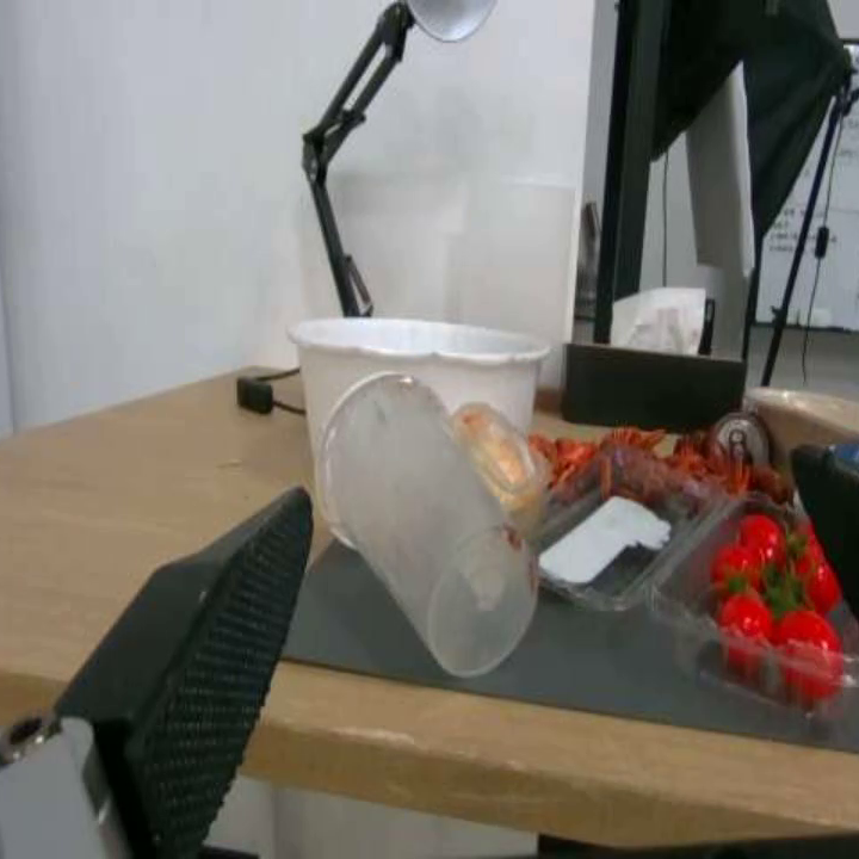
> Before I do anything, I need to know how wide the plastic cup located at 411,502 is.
That'd be about 2.6 inches.
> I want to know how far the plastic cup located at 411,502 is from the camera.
It's about 10.5 inches away.
